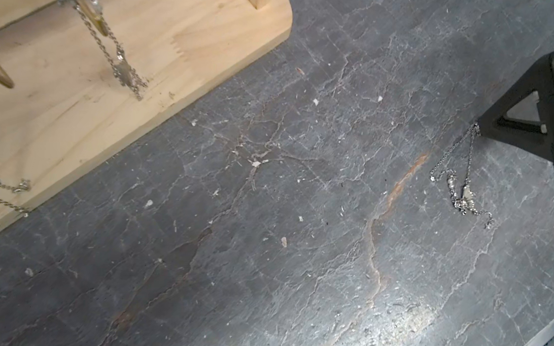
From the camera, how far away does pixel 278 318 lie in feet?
0.698

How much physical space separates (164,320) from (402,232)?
0.171 m

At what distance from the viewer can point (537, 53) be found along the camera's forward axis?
0.293 meters

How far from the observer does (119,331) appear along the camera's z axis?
0.205 meters

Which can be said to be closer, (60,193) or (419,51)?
(60,193)

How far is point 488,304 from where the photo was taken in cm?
22.8

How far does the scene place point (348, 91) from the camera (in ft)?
0.852

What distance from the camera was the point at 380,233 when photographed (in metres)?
0.234

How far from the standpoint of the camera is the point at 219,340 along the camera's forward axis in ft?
0.679

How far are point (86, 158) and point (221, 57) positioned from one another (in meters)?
0.102

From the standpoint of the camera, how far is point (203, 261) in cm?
21.9

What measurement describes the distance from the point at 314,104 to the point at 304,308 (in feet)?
0.456

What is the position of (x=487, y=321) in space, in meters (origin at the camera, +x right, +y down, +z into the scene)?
(0.163, 0.107, 0.224)

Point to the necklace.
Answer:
[461,182]

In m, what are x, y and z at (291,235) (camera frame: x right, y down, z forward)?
(0.011, 0.041, 0.227)

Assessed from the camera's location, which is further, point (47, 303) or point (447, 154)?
point (447, 154)

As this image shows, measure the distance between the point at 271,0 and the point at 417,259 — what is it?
0.209 m
